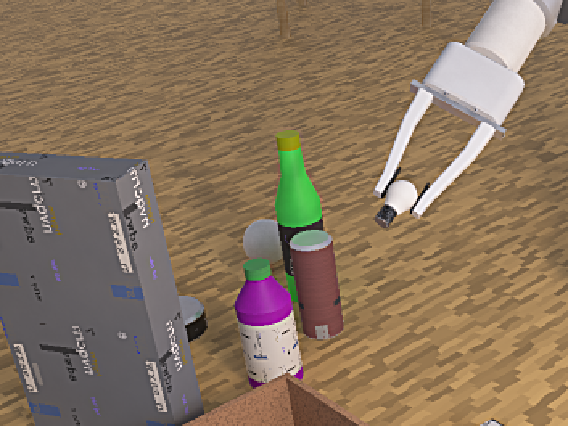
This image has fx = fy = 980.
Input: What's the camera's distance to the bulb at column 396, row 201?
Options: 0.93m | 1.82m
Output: 0.93m
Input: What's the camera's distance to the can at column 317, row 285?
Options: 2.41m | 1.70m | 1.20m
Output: 1.20m
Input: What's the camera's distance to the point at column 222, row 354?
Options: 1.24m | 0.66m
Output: 1.24m
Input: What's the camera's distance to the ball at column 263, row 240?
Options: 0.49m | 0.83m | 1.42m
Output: 1.42m
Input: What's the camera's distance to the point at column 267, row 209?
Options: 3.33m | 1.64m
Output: 1.64m
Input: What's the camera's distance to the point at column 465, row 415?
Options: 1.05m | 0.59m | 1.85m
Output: 1.05m
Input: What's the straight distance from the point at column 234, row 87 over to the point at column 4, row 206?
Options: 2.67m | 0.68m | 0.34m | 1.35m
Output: 1.35m
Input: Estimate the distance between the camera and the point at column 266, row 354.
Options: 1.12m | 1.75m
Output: 1.12m
